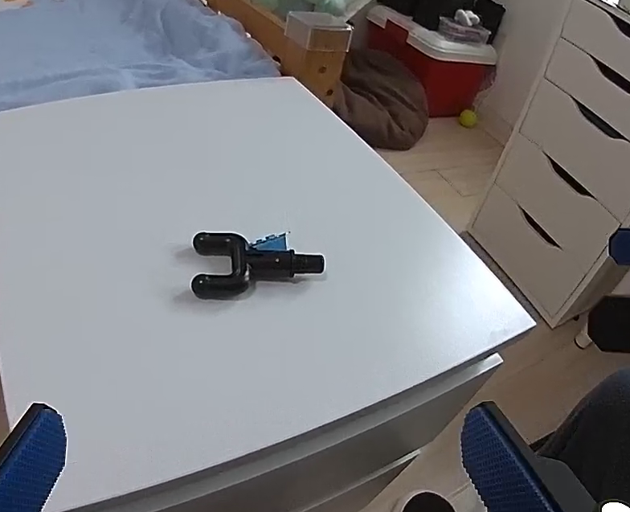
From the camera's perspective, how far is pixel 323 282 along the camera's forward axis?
1.068ft

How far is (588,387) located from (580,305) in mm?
198

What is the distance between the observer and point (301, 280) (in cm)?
32.2

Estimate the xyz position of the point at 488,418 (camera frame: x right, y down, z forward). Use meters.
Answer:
(0.039, 0.035, 0.101)

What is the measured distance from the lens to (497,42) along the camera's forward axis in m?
1.624

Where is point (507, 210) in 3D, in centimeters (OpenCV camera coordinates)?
(46.9, -11.3, 113.7)

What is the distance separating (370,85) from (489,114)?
53.2cm

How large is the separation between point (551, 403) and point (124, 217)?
928mm

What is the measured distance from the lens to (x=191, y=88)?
0.489 meters

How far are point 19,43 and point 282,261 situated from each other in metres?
0.733

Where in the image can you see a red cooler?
(435,70)

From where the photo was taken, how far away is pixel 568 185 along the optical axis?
38.31 inches

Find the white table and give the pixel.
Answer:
(138, 375)

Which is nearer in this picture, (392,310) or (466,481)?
(392,310)

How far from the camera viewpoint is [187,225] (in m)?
0.336

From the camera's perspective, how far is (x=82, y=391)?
0.228 metres

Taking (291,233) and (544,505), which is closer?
(544,505)

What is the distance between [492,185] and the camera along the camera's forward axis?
1.157 m

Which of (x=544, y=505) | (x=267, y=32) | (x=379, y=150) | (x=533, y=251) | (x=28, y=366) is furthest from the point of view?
(x=379, y=150)
